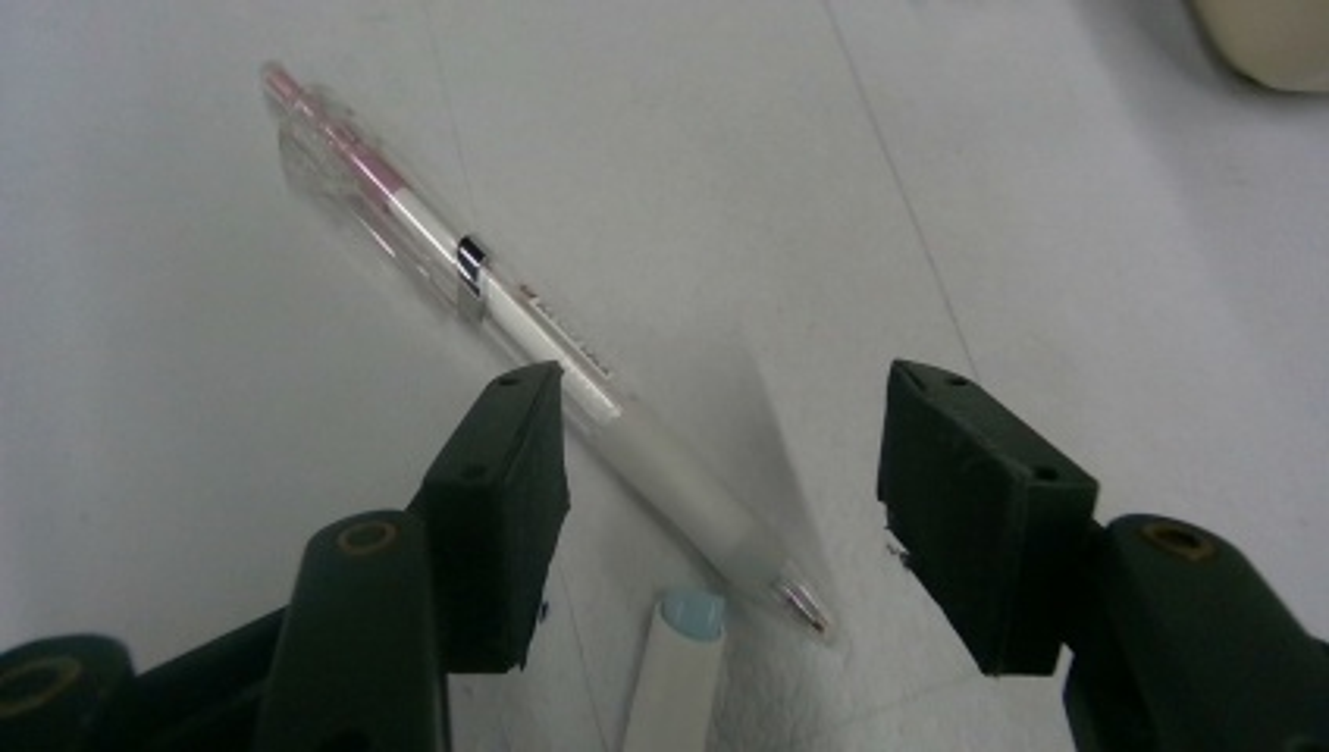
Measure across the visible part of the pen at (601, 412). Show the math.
Physical size: about 15.2 cm
Edges: (268, 95), (829, 628)
Size in pixels = sqrt((829 - 268)^2 + (628 - 95)^2) = 774 px
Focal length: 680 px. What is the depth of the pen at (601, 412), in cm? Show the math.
Distance from the camera = focal length * physical size / size in pixels = 680 * 15.2 / 774 = 13.4 cm
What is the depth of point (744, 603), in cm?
12.6
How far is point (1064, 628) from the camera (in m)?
0.071
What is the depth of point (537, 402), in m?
0.086
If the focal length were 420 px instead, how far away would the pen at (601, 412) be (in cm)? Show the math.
Distance from the camera = focal length * physical size / size in pixels = 420 * 15.2 / 774 = 8.2 cm
